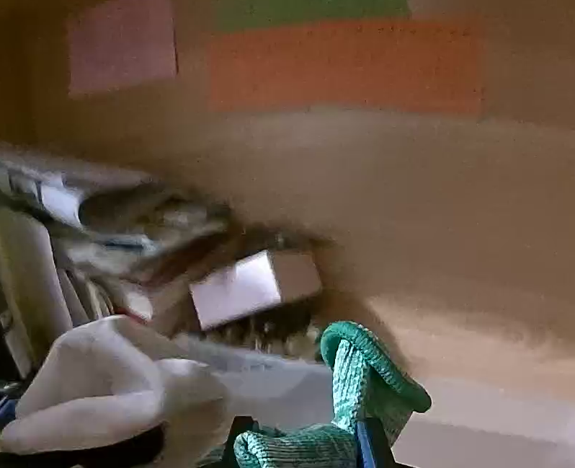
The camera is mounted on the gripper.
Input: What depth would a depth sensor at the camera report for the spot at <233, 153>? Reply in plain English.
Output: Close to 35.4cm.
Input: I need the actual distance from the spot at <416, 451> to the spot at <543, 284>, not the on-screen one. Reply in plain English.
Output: It comes to 14.4cm.
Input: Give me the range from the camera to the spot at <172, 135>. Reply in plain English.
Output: Estimated at 37.6cm.
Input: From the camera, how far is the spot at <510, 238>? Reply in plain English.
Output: Depth: 27.2cm.
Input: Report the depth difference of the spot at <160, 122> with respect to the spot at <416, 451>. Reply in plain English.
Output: I'd say 12.2cm.
